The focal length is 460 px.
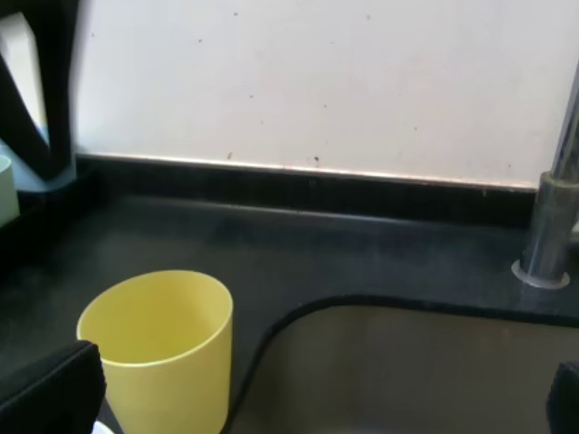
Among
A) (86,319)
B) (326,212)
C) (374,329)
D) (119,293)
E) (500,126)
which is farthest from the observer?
(326,212)

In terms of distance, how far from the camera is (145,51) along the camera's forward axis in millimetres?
493

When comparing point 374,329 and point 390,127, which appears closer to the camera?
point 374,329

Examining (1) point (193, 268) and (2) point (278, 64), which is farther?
(2) point (278, 64)

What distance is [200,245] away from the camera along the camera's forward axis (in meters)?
0.458

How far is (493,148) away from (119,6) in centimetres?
40.4

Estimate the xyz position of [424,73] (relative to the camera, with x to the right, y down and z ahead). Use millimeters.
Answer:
(130, -137, 433)

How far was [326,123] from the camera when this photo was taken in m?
0.479

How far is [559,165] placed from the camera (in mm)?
344

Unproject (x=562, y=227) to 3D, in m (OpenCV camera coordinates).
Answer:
(0.217, 0.008, 0.348)

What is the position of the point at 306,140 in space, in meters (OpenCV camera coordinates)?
(0.019, -0.082, 0.494)

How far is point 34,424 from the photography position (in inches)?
3.06

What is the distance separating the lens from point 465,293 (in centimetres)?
36.7

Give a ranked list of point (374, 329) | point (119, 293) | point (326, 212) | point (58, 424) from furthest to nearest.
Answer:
point (326, 212) > point (374, 329) > point (119, 293) > point (58, 424)

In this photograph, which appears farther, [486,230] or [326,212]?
[326,212]

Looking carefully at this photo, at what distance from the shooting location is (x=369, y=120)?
0.467 meters

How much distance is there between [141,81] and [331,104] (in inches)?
8.21

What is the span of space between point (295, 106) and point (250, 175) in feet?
0.302

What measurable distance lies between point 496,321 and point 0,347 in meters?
0.366

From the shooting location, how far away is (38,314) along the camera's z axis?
376 mm

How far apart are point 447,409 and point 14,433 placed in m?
0.261

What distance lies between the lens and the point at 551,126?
423 mm

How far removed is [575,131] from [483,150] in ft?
0.425
